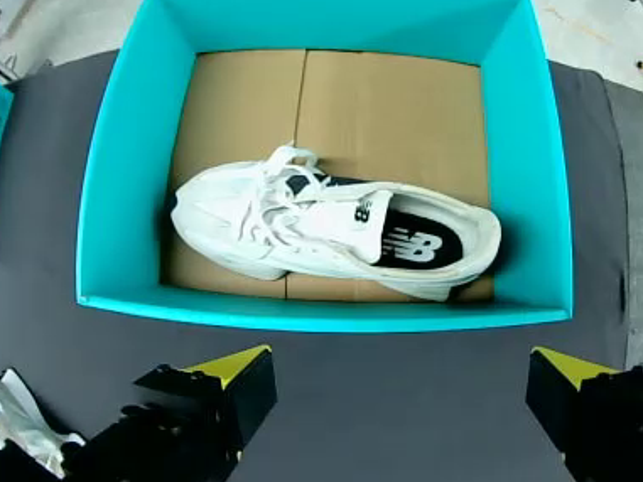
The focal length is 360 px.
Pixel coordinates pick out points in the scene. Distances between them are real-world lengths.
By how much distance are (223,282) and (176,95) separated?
21.5 cm

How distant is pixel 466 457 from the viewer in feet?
1.054

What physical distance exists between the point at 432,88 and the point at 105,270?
0.379m

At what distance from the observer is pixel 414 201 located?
28.0cm

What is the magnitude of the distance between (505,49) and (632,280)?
335mm

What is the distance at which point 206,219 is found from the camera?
0.972ft

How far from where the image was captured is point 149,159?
326 millimetres

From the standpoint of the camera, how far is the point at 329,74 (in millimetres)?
370

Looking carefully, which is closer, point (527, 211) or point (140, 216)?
point (527, 211)

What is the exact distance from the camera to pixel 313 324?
213 millimetres

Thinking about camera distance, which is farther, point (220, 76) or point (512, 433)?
point (220, 76)

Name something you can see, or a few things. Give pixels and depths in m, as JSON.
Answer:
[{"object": "white sneaker", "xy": [331, 231], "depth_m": 0.250}]

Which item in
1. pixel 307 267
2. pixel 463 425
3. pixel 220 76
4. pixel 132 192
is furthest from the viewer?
pixel 220 76

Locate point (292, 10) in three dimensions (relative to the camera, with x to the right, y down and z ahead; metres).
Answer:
(-0.042, -0.231, 0.308)

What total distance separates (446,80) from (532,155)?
0.533 feet

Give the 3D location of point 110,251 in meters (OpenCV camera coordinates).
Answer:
(-0.185, 0.011, 0.269)

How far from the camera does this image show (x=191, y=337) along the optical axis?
0.358 m

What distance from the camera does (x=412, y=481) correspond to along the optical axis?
324 millimetres
